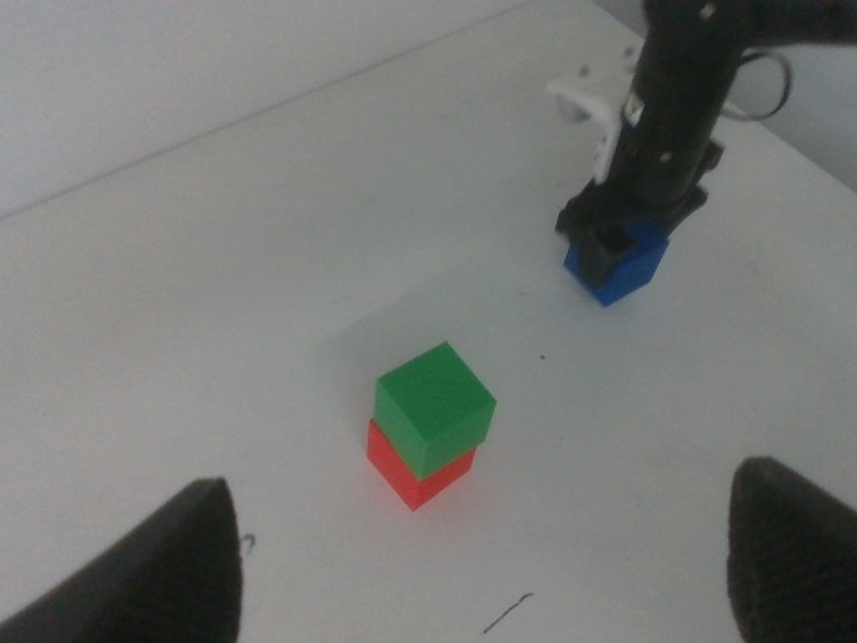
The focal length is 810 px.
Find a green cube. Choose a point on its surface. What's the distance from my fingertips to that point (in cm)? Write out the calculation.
Where the fingertips would meet: pixel (489, 532), depth: about 11.9 cm
Green cube: pixel (432, 399), depth: about 45.2 cm
Forward = object depth - fingertip depth = 45.2 - 11.9 = 33.3 cm
Right of the fingertips: about -2.0 cm
Down from the fingertips: about 1.2 cm
Straight-line distance = sqrt(forward^2 + right^2 + down^2) = sqrt(33.3^2 + (-2.0)^2 + 1.2^2) = 33.4 cm
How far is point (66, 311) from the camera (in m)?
0.597
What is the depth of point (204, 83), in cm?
68.0
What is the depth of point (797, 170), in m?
0.798
